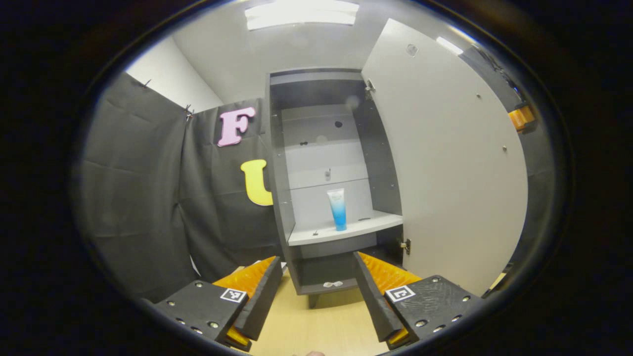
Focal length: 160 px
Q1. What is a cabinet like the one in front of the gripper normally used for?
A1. It is normally used for storing things on shelves behind a door.

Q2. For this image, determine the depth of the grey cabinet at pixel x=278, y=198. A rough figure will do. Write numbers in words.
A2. Forty-one centimetres.

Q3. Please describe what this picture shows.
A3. A two-jawed gripper faces an open grey cabinet with a white and blue tube on its shelf, next to dark fabric with a pink letter F and a yellow curved letter on it.

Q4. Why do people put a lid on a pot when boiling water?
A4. The lid keeps heat in, so the water boils faster.

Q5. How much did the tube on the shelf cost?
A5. I can't tell what it cost from the photo.

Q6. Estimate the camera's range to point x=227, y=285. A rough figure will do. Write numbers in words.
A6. Eight centimetres.

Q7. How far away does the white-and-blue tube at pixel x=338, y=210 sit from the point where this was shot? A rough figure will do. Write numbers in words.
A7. Forty-six centimetres.

